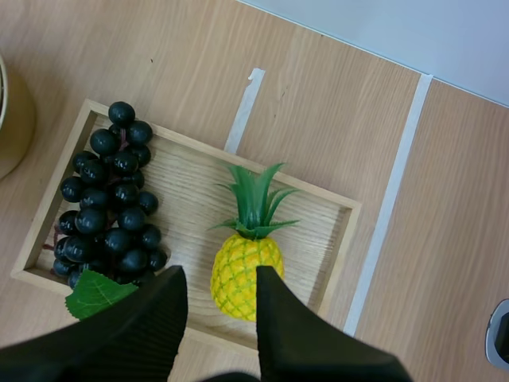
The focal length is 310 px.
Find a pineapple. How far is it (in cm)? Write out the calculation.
Position in the image: (248, 250)
Opposite edges: (247, 319), (261, 174)
Apparent size = √((261 − 247)² + (319 − 174)²) = 146 px
Physical size ≈ 11.1 cm
Distance from the camera = focal length × physical size ÷ apparent size = 310 × 11.1 ÷ 146 = 23.6 cm
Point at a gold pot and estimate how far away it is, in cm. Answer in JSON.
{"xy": [17, 103], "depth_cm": 24.4}
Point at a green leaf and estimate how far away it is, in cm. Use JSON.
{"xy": [96, 292], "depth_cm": 22.7}
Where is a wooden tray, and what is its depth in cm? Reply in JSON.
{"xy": [184, 169], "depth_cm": 28.2}
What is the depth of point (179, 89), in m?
0.29
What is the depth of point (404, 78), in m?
0.31
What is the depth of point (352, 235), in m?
0.30
